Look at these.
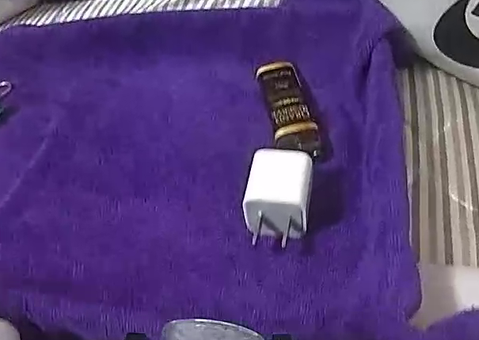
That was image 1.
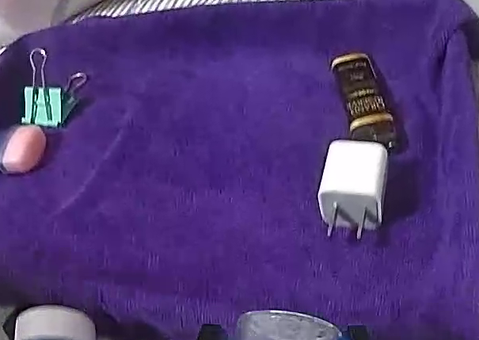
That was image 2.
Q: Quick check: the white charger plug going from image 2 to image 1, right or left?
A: Left.
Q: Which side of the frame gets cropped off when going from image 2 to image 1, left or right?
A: Left.
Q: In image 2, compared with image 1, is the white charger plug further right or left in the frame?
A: Right.
